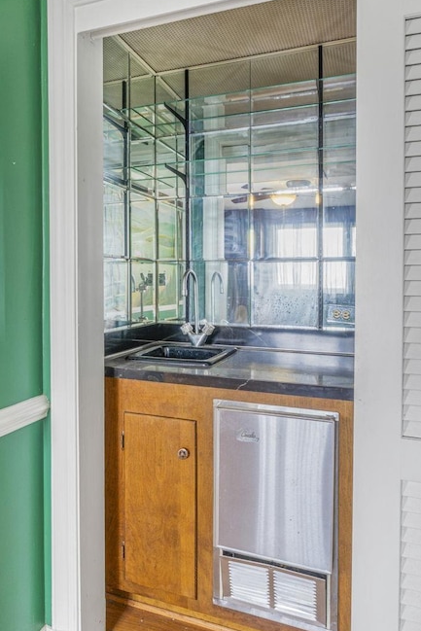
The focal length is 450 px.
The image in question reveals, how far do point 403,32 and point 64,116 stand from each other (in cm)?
100

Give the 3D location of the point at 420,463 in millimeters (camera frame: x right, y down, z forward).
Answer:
(528, 371, 1114)

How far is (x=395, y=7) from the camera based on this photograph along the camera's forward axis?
3.56 feet

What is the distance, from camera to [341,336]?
2.16 m

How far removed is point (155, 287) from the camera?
97.5 inches

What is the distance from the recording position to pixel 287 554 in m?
1.48

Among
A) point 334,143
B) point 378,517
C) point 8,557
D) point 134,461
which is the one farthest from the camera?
point 334,143

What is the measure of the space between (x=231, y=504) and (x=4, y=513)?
72 centimetres

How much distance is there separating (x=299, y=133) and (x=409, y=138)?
1256 millimetres

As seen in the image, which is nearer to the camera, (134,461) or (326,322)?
(134,461)

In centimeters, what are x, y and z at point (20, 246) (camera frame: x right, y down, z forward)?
(-59, -22, 141)

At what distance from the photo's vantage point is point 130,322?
225cm

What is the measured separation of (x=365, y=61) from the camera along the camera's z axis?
44.2 inches

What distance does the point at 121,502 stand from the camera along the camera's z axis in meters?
1.73

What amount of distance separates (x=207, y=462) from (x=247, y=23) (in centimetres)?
186

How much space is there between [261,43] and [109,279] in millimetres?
1367

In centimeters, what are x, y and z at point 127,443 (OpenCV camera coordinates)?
(-31, 49, 171)

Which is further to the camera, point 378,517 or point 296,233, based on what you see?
point 296,233

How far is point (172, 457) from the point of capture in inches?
64.4

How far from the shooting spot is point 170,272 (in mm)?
2530

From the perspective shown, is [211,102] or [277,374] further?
[211,102]

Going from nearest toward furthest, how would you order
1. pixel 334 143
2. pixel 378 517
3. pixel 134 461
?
pixel 378 517 → pixel 134 461 → pixel 334 143

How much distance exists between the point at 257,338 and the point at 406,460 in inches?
48.6
